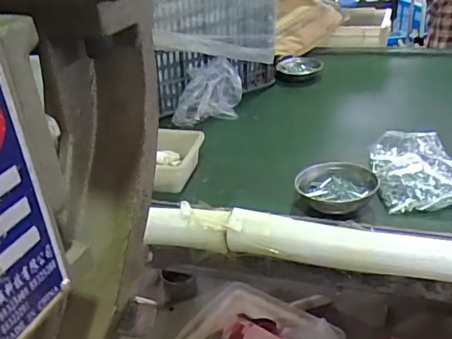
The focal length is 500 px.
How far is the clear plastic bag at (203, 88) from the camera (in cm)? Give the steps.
Endpoints: (179, 96), (242, 96)
Real span ≈ 16.8 cm
Apparent span = 242 - 179 = 63 px
Depth = focal length · real span / apparent span = 500 · 16.8 / 63 = 133.3 cm
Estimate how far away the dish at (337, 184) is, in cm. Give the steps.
Endpoints: (294, 186), (379, 186)
Real span ≈ 16.4 cm
Apparent span = 379 - 294 = 85 px
Depth = focal length · real span / apparent span = 500 · 16.4 / 85 = 96.5 cm
